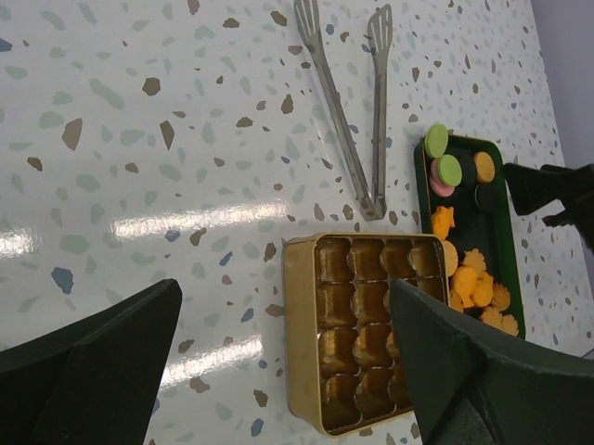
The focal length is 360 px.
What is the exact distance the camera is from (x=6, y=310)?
25.5 cm

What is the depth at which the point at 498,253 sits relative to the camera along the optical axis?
0.56 m

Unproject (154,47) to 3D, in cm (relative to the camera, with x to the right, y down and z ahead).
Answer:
(-13.7, -16.4, 33.1)

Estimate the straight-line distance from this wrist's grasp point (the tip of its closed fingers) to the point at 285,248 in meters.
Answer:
0.22

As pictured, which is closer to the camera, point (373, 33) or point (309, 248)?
point (309, 248)

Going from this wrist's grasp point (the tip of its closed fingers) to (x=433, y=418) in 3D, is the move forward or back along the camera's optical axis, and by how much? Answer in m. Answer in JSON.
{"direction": "back", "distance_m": 0.048}

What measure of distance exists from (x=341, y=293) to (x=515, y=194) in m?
0.29

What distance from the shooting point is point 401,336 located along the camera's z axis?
13.0cm

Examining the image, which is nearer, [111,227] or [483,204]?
[111,227]

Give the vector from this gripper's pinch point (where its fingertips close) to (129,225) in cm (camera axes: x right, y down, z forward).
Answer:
(-13.7, -2.4, 15.3)

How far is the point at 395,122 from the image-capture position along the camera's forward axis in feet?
1.58

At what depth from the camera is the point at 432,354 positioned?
100mm

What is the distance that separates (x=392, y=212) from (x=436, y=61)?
26.3 cm

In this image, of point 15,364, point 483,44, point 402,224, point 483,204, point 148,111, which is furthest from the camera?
point 483,44

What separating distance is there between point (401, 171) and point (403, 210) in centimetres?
5.3

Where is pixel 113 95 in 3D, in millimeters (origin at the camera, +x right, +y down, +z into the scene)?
(-163, -112, 308)

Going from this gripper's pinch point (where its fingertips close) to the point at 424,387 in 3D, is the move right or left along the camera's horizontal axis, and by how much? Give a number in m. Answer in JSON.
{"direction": "right", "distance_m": 0.044}

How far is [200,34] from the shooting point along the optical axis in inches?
13.99

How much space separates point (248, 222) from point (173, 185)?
0.255 feet

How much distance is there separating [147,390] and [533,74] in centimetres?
83.4

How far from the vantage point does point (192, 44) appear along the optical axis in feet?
1.15

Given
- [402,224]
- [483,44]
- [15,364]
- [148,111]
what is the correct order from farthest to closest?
1. [483,44]
2. [402,224]
3. [148,111]
4. [15,364]

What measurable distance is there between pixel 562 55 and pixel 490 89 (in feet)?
0.80

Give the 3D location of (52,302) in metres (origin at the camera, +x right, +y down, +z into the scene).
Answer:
(-0.188, 0.058, 0.268)

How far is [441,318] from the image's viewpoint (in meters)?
0.10

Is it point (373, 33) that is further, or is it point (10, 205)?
point (373, 33)

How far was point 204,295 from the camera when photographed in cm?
32.6
